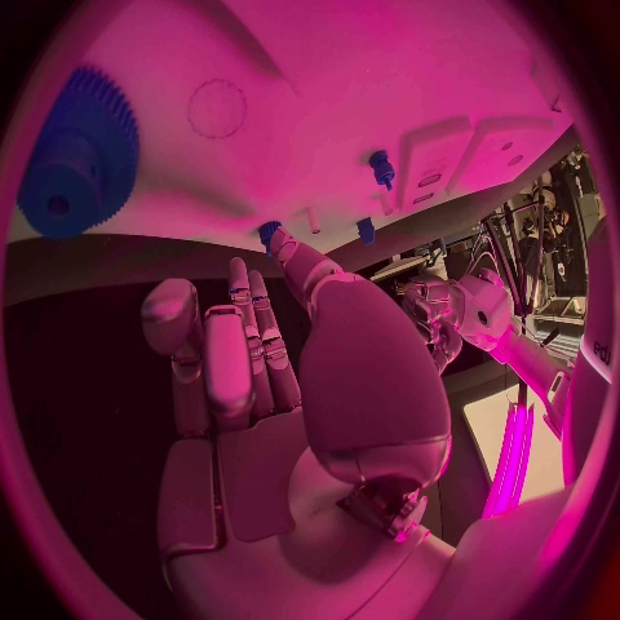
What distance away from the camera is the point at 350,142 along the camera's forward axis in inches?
3.22

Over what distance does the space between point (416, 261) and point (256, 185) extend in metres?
1.691

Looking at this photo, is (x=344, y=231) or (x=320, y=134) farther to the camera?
(x=344, y=231)

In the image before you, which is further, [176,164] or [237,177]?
[237,177]

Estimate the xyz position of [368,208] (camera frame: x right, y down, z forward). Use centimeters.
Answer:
(7.0, -9.0, 17.2)

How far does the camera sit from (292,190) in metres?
0.112

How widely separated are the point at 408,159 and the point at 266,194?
10.3cm

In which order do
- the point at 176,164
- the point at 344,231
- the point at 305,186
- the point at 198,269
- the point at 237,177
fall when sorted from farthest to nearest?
the point at 344,231 → the point at 198,269 → the point at 305,186 → the point at 237,177 → the point at 176,164

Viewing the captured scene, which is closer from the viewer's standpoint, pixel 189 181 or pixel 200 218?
pixel 189 181

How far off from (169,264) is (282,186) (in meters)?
0.131

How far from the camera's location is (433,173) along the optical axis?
10.8 centimetres

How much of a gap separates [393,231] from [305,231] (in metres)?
0.196

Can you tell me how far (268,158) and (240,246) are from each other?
0.095 meters

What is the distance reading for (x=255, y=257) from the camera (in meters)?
0.220

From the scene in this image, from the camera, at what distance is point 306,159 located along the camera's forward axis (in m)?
0.088

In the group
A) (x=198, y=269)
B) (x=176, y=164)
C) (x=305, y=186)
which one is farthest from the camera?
(x=198, y=269)

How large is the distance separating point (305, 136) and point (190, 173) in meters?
0.060

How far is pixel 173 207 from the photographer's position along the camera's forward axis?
7.8 centimetres

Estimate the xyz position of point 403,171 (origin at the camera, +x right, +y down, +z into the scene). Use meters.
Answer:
(0.080, -0.091, 0.111)

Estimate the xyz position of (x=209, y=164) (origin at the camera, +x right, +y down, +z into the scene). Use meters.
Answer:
(-0.047, -0.058, 0.067)

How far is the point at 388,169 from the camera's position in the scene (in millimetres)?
94

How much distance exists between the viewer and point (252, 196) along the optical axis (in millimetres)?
104

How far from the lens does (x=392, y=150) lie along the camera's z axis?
0.300 feet
